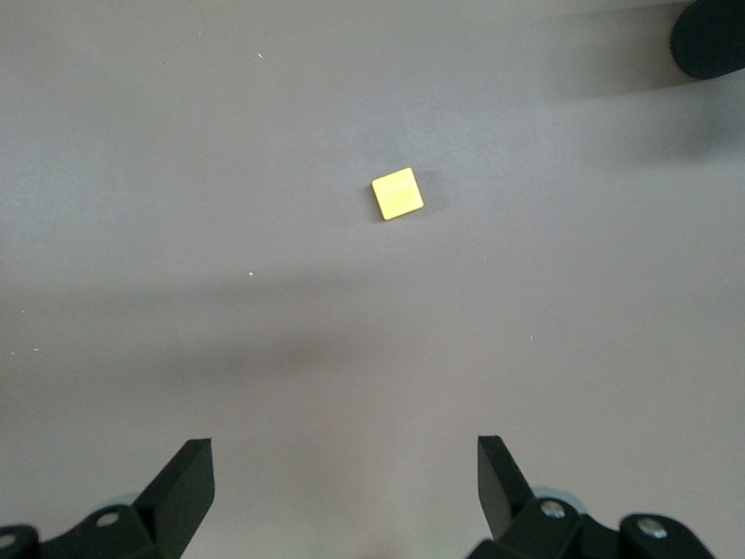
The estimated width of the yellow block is 5.1 centimeters.
